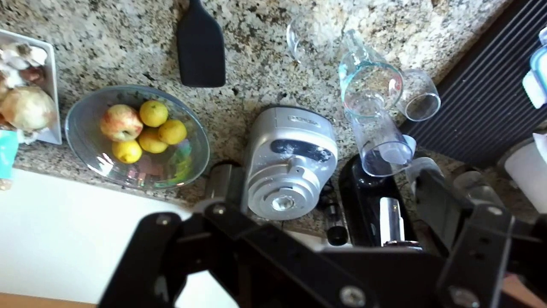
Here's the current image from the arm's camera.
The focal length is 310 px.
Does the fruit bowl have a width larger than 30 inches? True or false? false
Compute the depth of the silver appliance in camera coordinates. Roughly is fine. It's roughly 26 inches from the lens.
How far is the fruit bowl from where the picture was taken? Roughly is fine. 29 inches.
